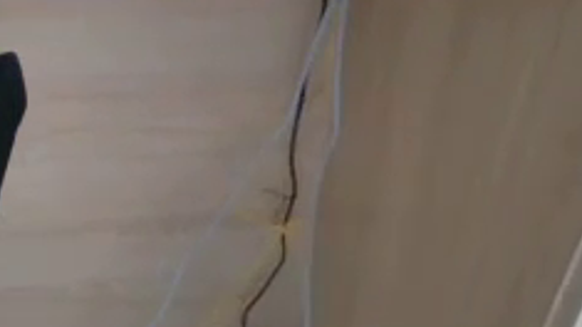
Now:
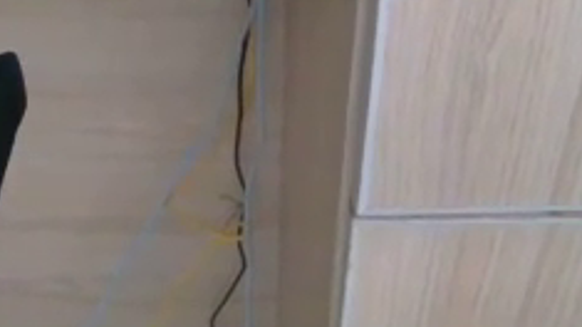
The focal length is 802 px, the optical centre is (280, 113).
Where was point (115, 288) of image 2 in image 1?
[152, 290]
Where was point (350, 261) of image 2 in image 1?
out of view
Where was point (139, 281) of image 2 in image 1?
[178, 280]
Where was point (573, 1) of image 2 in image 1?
out of view
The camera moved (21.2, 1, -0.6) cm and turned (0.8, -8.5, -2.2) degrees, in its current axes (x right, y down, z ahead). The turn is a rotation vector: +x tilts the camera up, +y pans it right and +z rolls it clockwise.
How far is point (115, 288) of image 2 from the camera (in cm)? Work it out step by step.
In image 1: (152, 290)
Lens distortion: small
With the camera's turn undone = (152, 290) rotated by (-0.8, 8.5, 2.2) degrees = (265, 297)
Disparity in x = 265 - 115 = 150 px
Pixels from centre = 265 - 280 = -15 px
Depth = (focal length * move right - pixels from centre * move ahead) / disparity = (802 * 21.2 - (-15) * (-0.6)) / 150 = (17002.4 - 9) / 150 = 16993.4 / 150 = 113.3 cm
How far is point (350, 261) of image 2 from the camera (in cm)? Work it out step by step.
In image 1: out of view, so can't triangulate
Depth ~ 42.2 cm
